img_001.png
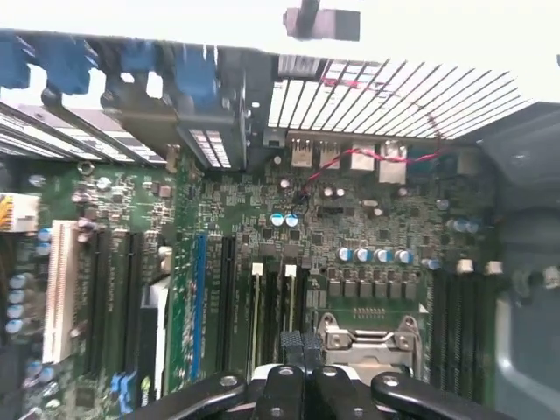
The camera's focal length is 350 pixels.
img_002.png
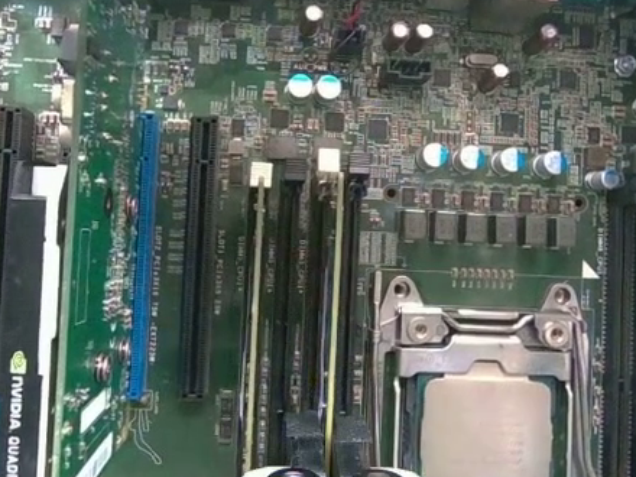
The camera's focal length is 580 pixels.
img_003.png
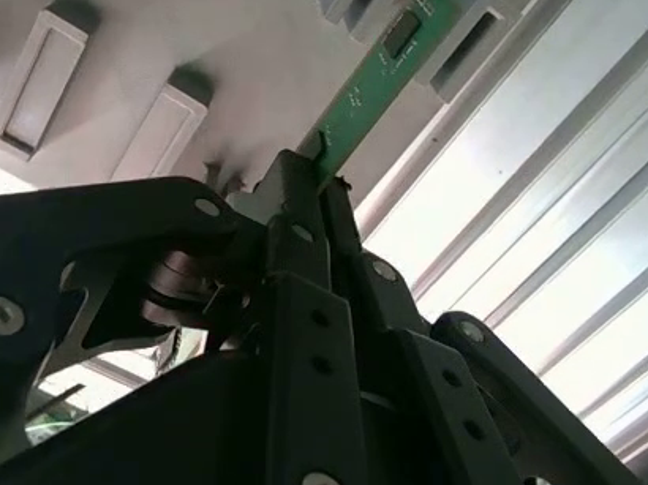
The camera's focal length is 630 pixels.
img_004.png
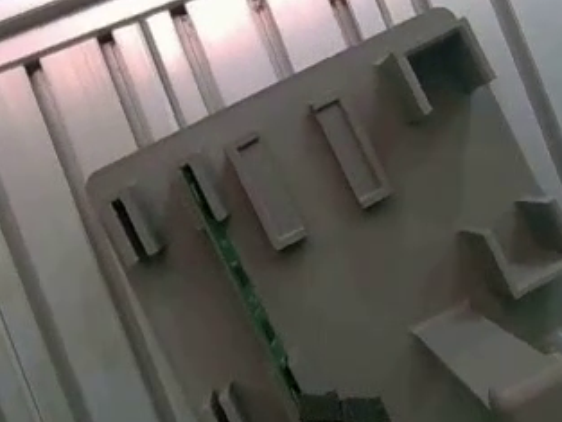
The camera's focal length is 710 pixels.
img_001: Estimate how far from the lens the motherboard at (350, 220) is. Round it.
24 centimeters.
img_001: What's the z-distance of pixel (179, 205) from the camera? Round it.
16 centimeters.
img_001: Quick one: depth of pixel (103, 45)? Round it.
11 centimeters.
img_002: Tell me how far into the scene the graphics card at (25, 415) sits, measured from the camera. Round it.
12 centimeters.
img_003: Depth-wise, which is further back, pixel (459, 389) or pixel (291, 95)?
Pixel (291, 95).
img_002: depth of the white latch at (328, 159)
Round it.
18 centimeters.
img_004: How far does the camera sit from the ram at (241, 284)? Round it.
34 centimeters.
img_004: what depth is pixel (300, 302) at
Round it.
36 centimeters.
